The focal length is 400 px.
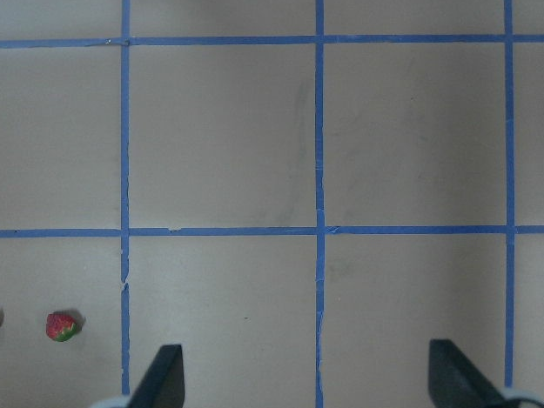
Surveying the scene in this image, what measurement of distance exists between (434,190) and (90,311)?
1.486ft

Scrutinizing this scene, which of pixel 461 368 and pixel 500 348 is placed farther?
pixel 500 348

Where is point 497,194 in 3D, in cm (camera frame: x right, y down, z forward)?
(28.0, -1.2, 50.0)

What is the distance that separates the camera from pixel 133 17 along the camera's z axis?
502mm

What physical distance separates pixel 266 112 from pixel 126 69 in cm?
18.2

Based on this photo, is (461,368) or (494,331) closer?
(461,368)

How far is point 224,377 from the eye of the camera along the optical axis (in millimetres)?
503

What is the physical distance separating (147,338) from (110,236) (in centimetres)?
13.6

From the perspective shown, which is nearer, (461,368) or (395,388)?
(461,368)

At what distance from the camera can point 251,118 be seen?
0.501m

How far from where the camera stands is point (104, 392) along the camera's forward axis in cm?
50.3

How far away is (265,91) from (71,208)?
0.281m

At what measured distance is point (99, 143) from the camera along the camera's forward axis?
50.2cm

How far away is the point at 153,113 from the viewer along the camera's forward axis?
19.76 inches

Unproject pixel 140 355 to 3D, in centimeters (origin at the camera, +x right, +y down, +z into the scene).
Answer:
(-16.4, 18.9, 50.3)

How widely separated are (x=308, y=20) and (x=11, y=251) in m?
0.469

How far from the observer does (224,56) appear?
0.501 meters

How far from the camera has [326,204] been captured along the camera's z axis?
0.502 m

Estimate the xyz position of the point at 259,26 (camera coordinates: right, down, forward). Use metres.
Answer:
(-0.015, -0.220, 0.501)

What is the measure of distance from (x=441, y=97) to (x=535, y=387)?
14.98 inches

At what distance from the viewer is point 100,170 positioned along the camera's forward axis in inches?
19.78
